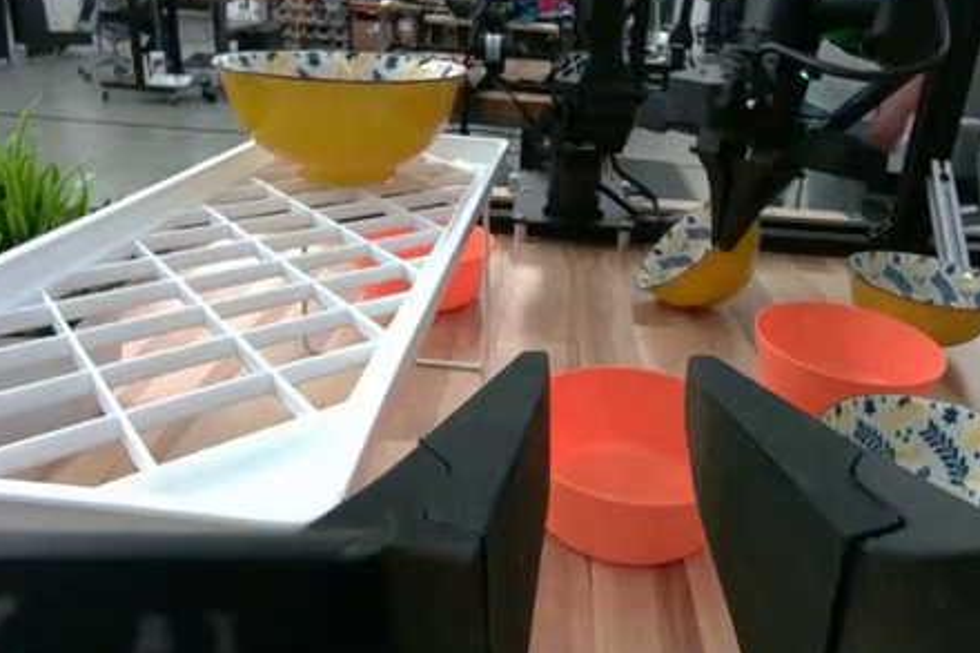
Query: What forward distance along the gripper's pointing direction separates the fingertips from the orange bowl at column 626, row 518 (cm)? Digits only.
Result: 16.1
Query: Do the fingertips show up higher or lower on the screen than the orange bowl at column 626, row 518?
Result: higher
